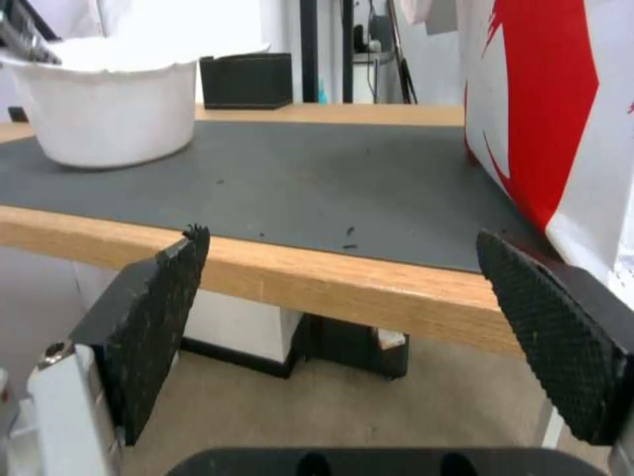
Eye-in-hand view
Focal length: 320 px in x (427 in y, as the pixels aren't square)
<question>From the camera, how far is pixel 73,349? Use inches.</question>
<answer>About 2.7 inches.</answer>
<question>Let me know the depth of pixel 104,391. Use inches.</question>
<answer>About 2.8 inches.</answer>
<question>What's the z-distance of pixel 241,342 from the camera? Use inches.</question>
<answer>About 49.2 inches.</answer>
<question>For this image, is pixel 306,392 less than 30 inches away from the camera?</question>
<answer>No.</answer>
<question>Is pixel 511,377 nearer to the camera than pixel 510,77, or the other way round?</question>
<answer>Pixel 510,77.</answer>
<question>How far from the camera would you say pixel 377,40 is? Use inches.</question>
<answer>About 89.9 inches.</answer>
<question>Judging from the image, how far is pixel 73,349 from pixel 241,342? Use inches.</question>
<answer>About 48.8 inches.</answer>
